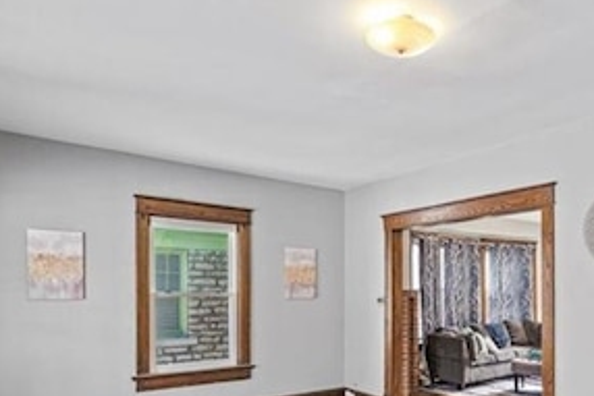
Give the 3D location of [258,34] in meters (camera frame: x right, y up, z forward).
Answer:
(-0.15, 0.76, 2.78)

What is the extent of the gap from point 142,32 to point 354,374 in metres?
4.40

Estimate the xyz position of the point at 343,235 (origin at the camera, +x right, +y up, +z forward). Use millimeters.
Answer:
(613, -491, 6378)

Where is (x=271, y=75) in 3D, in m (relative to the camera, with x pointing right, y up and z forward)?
(-0.11, 0.67, 3.25)

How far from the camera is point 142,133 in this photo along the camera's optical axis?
4.55m

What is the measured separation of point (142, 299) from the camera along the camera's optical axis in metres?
5.02

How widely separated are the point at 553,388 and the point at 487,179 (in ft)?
6.13

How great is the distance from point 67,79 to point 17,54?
33 cm

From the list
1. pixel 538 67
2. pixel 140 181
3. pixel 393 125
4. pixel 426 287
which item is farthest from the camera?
pixel 426 287

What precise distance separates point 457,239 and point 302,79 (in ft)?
19.2

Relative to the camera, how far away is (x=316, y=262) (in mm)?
6113

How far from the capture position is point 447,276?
8.16m

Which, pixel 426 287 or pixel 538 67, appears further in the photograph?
pixel 426 287

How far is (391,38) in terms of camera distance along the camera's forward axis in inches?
97.6

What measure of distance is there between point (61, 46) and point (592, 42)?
8.78 ft

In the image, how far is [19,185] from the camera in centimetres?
474

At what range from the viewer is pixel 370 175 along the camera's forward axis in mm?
5649

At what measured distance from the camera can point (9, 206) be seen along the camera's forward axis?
4.68 m

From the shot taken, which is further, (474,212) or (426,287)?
(426,287)

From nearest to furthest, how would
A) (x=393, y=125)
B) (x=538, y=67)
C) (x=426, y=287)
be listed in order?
(x=538, y=67) → (x=393, y=125) → (x=426, y=287)

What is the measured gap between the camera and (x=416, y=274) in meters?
7.39

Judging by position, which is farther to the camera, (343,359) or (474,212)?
(343,359)

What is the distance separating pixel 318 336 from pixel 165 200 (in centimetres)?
225
